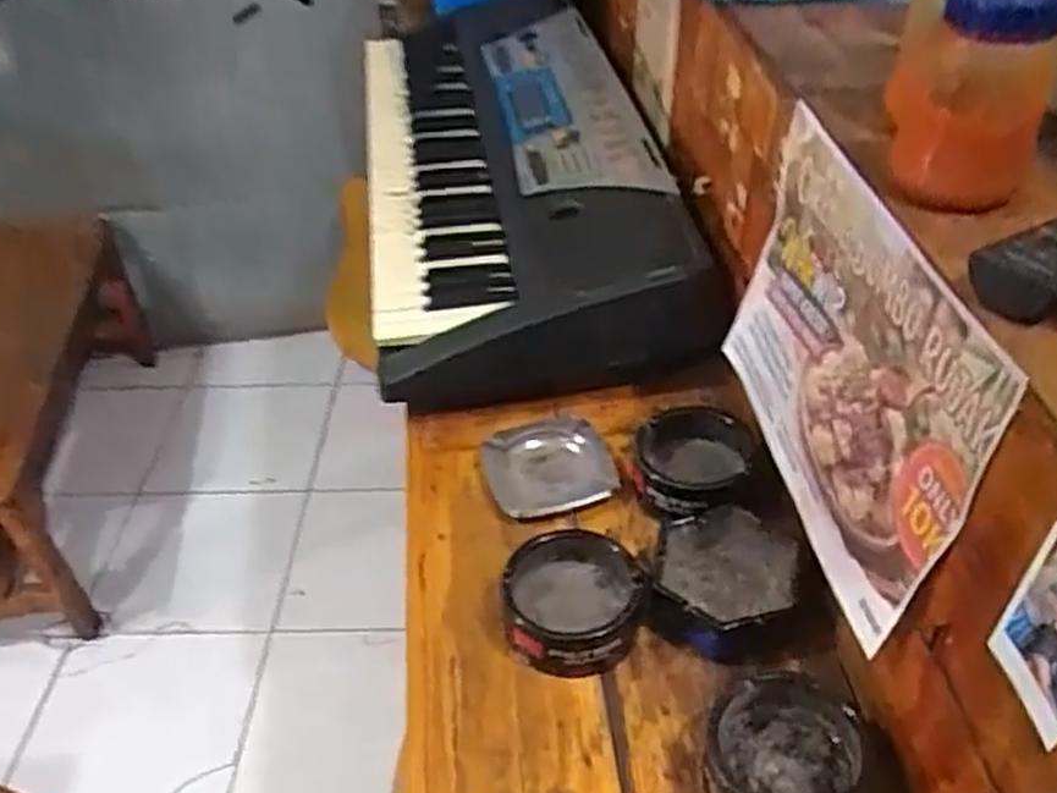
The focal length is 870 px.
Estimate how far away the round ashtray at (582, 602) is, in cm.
65.4
